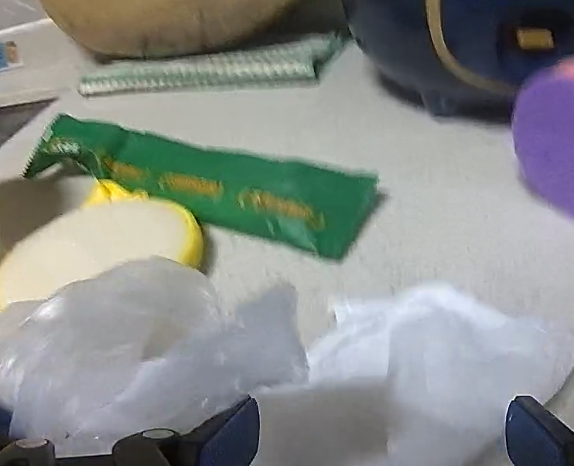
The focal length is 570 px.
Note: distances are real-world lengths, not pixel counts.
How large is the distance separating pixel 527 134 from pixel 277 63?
259mm

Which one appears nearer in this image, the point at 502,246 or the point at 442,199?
the point at 502,246

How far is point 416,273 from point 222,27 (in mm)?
343

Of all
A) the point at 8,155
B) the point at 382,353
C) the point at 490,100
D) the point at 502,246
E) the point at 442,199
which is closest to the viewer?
the point at 382,353

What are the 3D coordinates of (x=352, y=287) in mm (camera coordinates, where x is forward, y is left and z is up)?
(249, -28, -23)

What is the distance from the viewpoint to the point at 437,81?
33.9 cm

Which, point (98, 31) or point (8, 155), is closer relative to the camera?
point (8, 155)

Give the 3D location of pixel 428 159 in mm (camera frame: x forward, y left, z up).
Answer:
(330, -82, 44)

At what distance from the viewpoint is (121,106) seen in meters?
0.48

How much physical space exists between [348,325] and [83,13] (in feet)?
1.58

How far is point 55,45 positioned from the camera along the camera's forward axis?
2.095 ft

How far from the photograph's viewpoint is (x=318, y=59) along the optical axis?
47.7 cm

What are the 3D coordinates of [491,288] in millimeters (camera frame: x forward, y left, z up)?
(234, -87, -23)

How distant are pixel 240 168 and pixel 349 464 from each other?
0.17m

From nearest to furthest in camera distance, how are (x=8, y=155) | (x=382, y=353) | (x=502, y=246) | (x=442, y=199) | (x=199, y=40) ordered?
(x=382, y=353)
(x=502, y=246)
(x=442, y=199)
(x=8, y=155)
(x=199, y=40)

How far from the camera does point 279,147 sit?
36.9 cm

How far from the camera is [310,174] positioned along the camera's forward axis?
0.29 meters

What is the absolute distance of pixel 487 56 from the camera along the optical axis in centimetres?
30.4

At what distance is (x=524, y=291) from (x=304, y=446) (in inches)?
4.55

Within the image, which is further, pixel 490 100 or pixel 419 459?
pixel 490 100

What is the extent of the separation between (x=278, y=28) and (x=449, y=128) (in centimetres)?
24.3

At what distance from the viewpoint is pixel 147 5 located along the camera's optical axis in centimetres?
51.6

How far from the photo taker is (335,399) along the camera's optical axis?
19.5 cm
